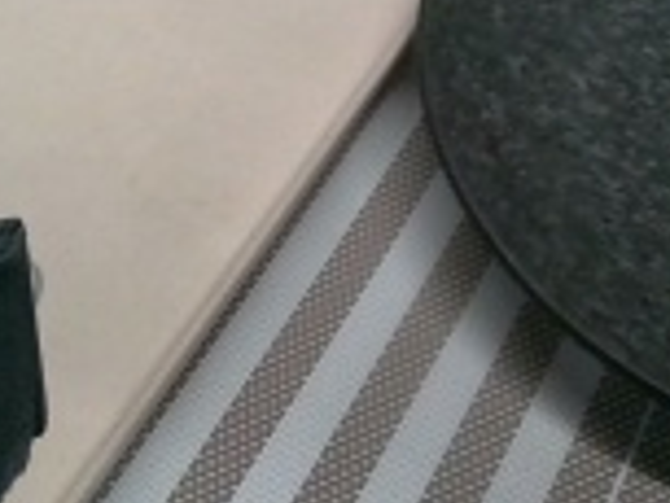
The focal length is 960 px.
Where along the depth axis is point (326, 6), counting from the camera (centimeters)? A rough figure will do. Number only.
26
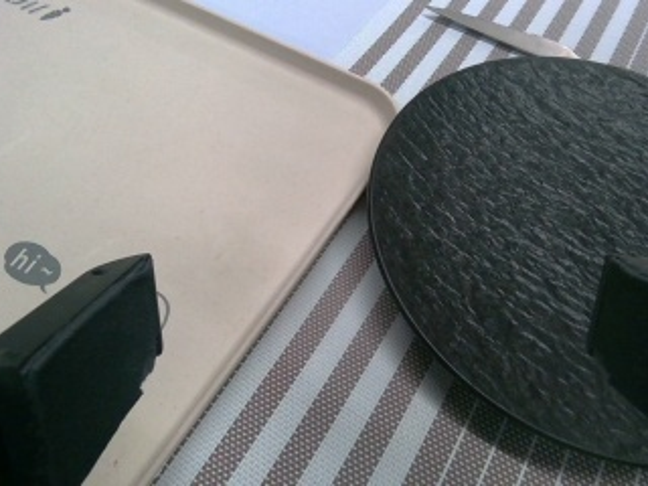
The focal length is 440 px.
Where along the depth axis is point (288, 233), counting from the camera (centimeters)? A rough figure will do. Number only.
22
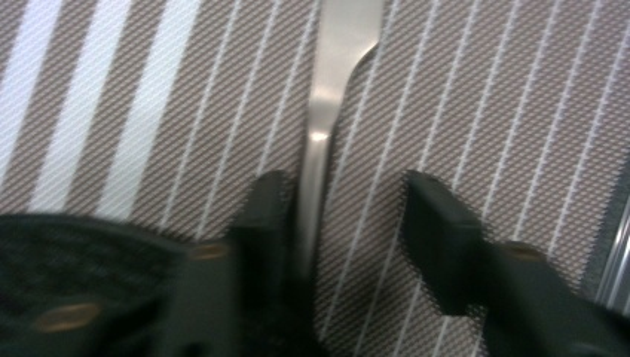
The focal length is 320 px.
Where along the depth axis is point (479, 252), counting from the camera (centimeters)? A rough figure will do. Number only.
7
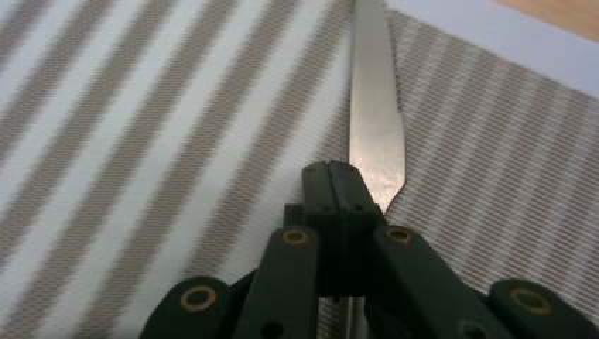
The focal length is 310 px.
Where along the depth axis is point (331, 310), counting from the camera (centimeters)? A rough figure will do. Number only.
9
